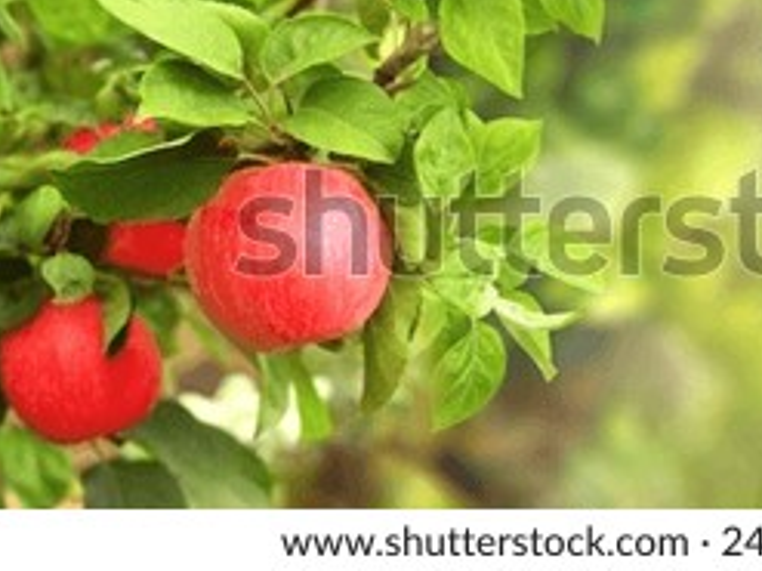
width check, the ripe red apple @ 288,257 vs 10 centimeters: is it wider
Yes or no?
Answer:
No.
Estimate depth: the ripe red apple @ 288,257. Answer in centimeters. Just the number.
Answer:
152.5
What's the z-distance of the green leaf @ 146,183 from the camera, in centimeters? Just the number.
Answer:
154.5
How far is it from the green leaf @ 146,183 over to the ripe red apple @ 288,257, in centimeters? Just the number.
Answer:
6.7
